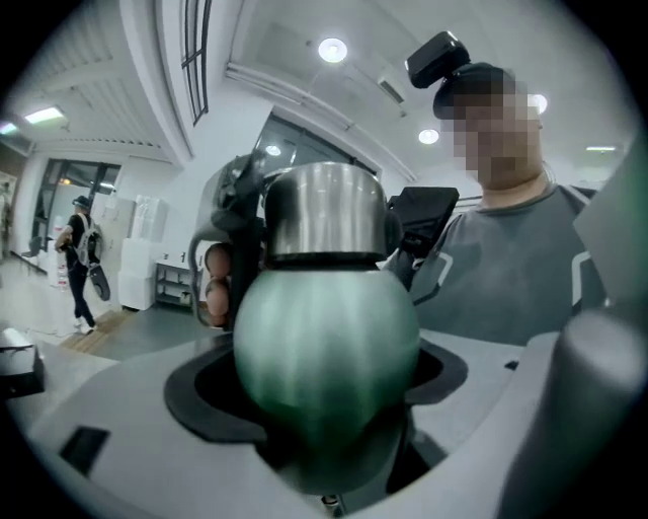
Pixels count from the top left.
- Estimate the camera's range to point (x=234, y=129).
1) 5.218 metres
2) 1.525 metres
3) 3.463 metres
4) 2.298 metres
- 4
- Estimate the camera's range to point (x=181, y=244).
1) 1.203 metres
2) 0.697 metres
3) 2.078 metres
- 3
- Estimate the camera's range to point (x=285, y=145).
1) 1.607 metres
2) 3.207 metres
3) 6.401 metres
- 2
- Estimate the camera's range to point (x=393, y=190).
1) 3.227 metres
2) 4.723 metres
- 2
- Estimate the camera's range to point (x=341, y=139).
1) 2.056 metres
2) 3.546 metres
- 2
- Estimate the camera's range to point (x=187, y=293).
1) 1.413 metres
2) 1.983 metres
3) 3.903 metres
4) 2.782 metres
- 2
